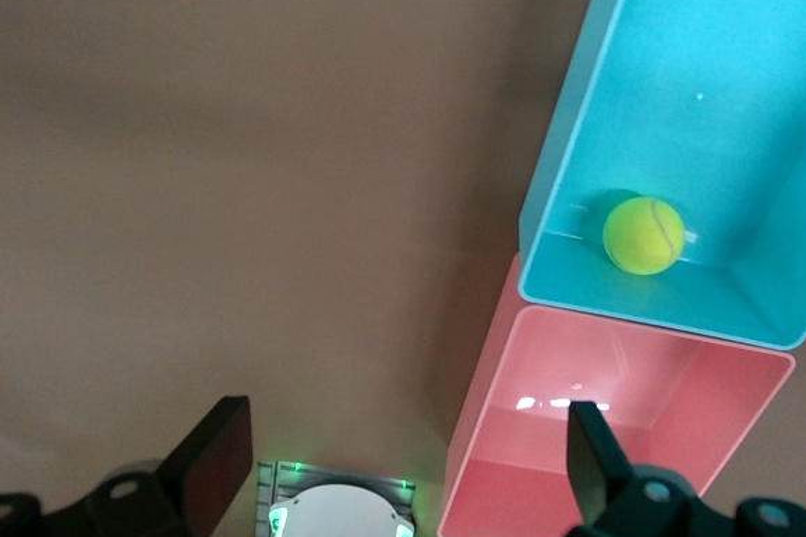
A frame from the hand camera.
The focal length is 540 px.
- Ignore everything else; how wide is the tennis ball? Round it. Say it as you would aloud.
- Three inches
